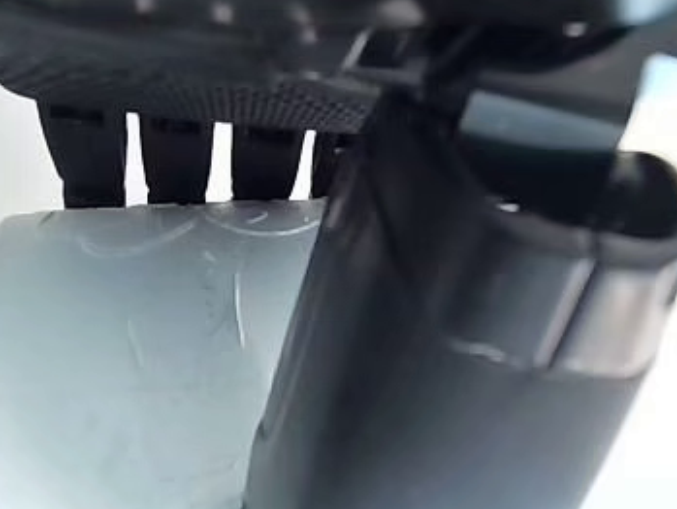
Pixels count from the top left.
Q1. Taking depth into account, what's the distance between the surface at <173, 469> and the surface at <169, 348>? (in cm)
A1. 1.9 centimetres

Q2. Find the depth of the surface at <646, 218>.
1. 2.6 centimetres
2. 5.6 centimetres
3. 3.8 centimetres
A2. 2.

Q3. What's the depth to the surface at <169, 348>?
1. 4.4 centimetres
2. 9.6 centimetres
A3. 2.

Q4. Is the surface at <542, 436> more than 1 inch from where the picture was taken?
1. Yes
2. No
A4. 1.

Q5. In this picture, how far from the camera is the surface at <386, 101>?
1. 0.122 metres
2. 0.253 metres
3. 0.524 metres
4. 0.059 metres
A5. 4.

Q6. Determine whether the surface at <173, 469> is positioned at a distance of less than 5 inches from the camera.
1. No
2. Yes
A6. 2.

